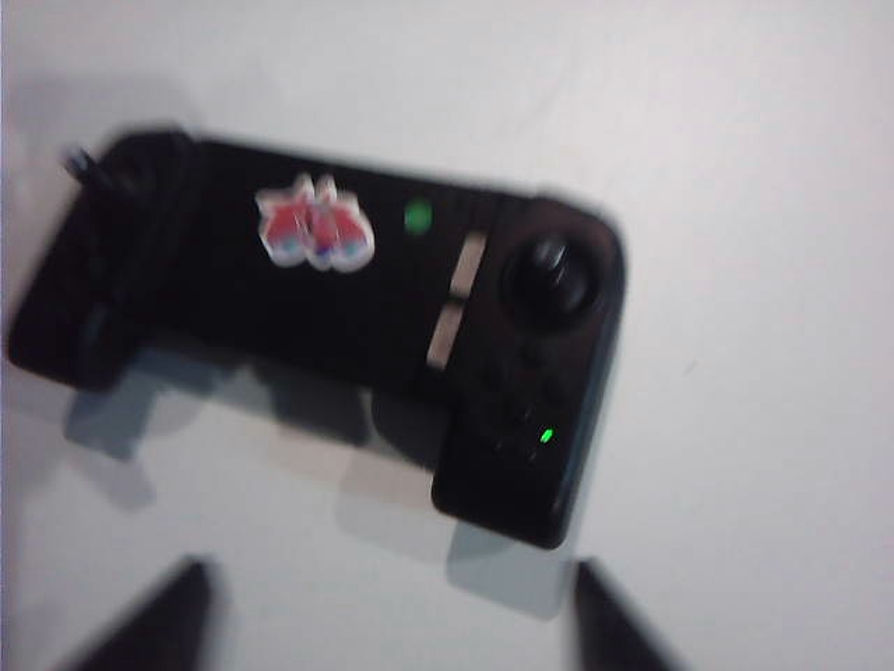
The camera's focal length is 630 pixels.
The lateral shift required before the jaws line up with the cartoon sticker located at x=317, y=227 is 44 mm left.
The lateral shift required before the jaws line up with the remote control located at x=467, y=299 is 10 mm right.
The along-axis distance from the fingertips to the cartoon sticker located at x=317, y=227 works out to 152 mm.
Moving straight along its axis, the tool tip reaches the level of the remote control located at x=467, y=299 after 119 mm.
